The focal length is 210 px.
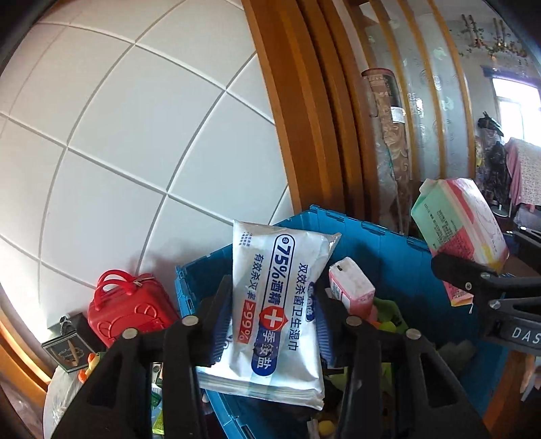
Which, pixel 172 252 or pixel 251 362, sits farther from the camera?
pixel 172 252

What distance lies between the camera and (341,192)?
806 mm

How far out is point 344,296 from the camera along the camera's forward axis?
0.314 m

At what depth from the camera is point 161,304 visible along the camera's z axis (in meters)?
0.523

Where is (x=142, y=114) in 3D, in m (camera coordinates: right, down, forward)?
(-0.403, -0.363, 0.495)

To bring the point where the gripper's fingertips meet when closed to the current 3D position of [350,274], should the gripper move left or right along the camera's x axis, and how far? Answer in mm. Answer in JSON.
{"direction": "right", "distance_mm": 138}

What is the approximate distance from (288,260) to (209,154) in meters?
0.637

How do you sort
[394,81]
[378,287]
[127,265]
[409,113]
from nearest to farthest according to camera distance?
[378,287], [127,265], [394,81], [409,113]

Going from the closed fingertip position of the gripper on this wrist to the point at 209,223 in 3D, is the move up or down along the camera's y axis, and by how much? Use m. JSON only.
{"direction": "up", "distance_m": 0.053}

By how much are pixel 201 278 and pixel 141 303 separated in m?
0.225

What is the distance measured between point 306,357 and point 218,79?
79.5 centimetres

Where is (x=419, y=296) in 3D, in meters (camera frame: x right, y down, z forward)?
(0.295, 0.134, 0.315)

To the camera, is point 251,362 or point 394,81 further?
point 394,81

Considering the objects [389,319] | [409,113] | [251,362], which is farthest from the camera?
[409,113]

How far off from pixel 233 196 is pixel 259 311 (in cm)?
66.7

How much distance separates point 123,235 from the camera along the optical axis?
56.3 centimetres

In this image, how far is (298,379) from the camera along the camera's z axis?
0.088 meters

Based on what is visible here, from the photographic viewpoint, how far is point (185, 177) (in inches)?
24.91

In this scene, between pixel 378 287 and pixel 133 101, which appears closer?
pixel 378 287

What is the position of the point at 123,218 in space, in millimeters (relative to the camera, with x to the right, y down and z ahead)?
(-472, -30, 554)

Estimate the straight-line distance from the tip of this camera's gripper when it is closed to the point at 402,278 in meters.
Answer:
0.353

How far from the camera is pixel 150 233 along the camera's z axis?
61.5 centimetres

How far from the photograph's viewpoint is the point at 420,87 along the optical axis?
0.782 m

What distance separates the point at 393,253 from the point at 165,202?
2.154ft

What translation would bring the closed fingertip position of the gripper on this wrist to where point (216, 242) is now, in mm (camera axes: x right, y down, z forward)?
(-196, 19, 619)

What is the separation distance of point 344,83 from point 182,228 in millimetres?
862

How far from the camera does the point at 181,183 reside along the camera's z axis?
63.2 centimetres
